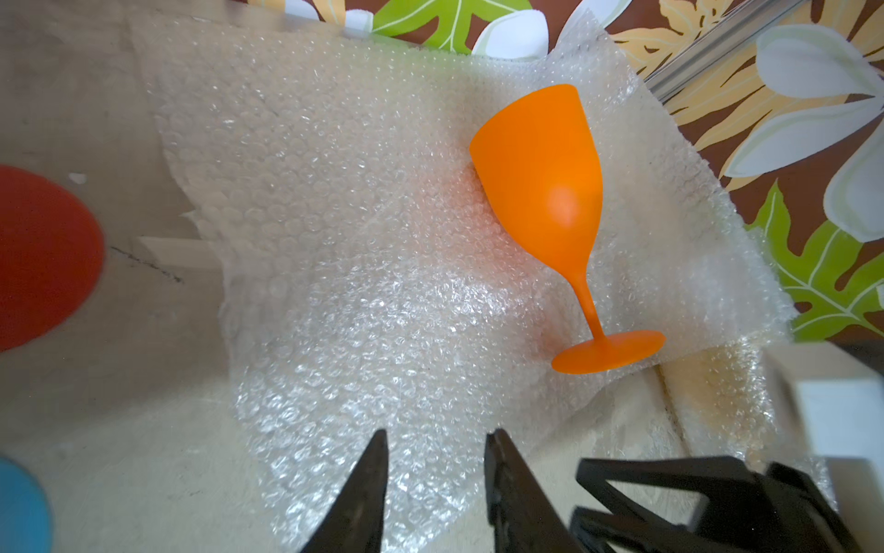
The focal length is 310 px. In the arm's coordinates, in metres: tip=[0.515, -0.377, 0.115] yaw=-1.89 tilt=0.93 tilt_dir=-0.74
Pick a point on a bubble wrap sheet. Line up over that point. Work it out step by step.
Bubble wrap sheet: at (394, 319)
Where the gripper would land: (360, 425)
Error right in the picture ~ 0.016 m
Error up in the picture ~ 0.057 m
Picture right, in the arm's axes = (cos(yaw), sin(yaw)) = (cos(-1.89), sin(-1.89)) = (-0.314, -0.949)
Picture up, in the arm's axes = (-sin(yaw), cos(yaw)) = (0.949, -0.314)
Move = error right * picture right + error up * picture up = 0.016 * (-0.314, -0.949) + 0.057 * (0.949, -0.314) = (0.049, -0.033) m
New position = tip + move = (0.515, -0.377) + (0.049, -0.033) = (0.564, -0.410) m
Distance to move = sqrt(0.049**2 + (-0.033)**2) = 0.059 m
Lined up before moving (within 0.02 m)? 0.059 >= 0.02, so no
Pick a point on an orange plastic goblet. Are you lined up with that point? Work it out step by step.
Orange plastic goblet: at (532, 148)
Where the gripper would land: (360, 425)
Error right in the picture ~ 0.082 m
Error up in the picture ~ 0.157 m
Picture right, in the arm's axes = (cos(yaw), sin(yaw)) = (cos(-1.89), sin(-1.89)) = (-0.314, -0.949)
Picture up, in the arm's axes = (-sin(yaw), cos(yaw)) = (0.949, -0.314)
Move = error right * picture right + error up * picture up = 0.082 * (-0.314, -0.949) + 0.157 * (0.949, -0.314) = (0.123, -0.127) m
New position = tip + move = (0.515, -0.377) + (0.123, -0.127) = (0.638, -0.504) m
Distance to move = sqrt(0.123**2 + (-0.127)**2) = 0.177 m
Lined up (within 0.02 m)? 0.177 >= 0.02, so no
